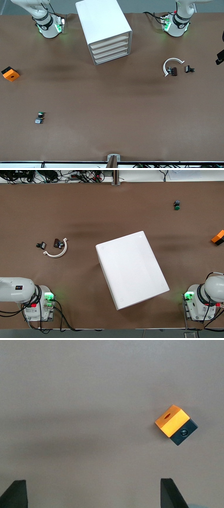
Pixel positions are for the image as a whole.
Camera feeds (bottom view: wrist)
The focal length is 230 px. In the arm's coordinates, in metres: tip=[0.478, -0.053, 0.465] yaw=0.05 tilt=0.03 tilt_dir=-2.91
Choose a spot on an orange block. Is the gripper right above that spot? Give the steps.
Orange block: at (175, 424)
Where the gripper would land: (108, 401)
Error right in the image ≈ 0.166 m
Error up in the image ≈ -0.049 m
Image right, in the arm's axes = (cos(yaw), sin(yaw)) = (cos(0.05), sin(0.05)) = (0.999, 0.050)
Image up, in the arm's axes = (-sin(yaw), cos(yaw)) = (-0.050, 0.999)
Move = error right × image right + error up × image up = 0.166 × (0.999, 0.050) + (-0.049) × (-0.050, 0.999) = (0.168, -0.041) m
Target = tip + move = (0.478, -0.053) + (0.168, -0.041) = (0.646, -0.094) m
Length of the move = √(0.168² + (-0.041)²) = 0.173 m
Lined up (within 0.02 m)? 0.173 ≥ 0.02, so no
